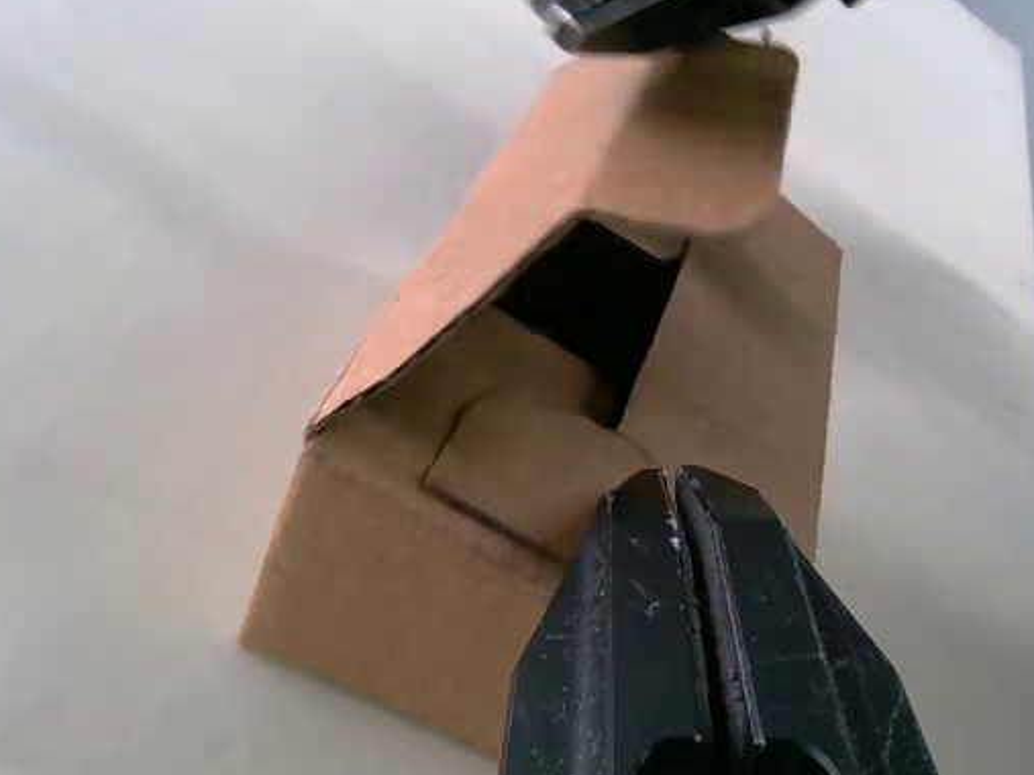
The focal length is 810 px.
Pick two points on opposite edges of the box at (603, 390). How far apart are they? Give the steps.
Actual span ≈ 12.0 cm
Edge pixels: (448, 734), (759, 47)
Span in the image = sqrt((759 - 448)^2 + (734 - 47)^2) = 754 px
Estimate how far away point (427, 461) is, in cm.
10.0
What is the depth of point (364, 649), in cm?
11.8
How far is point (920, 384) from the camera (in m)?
0.278
